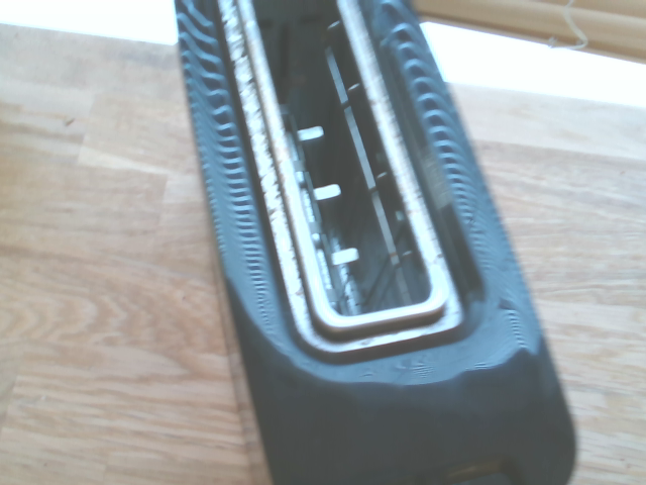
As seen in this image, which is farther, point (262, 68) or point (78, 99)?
point (78, 99)

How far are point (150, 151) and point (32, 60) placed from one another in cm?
9.5

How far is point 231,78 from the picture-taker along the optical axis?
0.19 m

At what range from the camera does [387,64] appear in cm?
20.3

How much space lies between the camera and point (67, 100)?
356 mm

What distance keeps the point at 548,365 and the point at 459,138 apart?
0.07 m

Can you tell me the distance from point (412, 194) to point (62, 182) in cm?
22.6

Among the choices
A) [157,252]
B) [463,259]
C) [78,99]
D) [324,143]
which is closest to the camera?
[463,259]

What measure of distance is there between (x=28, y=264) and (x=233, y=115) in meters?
0.18

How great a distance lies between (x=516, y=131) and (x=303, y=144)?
0.19 meters

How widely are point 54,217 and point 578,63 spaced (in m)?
0.34

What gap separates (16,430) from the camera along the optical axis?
0.28m

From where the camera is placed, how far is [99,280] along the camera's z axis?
313 mm

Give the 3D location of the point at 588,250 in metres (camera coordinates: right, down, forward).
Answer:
(0.150, 0.007, 0.350)

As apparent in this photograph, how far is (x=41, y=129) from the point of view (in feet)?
1.14

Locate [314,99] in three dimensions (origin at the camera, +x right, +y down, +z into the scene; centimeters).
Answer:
(-0.4, -5.5, 24.6)

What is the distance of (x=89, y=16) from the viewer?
0.38 meters

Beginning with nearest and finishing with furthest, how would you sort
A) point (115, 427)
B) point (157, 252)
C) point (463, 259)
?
point (463, 259) → point (115, 427) → point (157, 252)

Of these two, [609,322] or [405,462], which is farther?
[609,322]

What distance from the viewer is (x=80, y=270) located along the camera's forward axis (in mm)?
314

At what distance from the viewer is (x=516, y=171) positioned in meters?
0.37

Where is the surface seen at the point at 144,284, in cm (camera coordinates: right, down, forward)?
(-9.2, 2.4, 31.5)
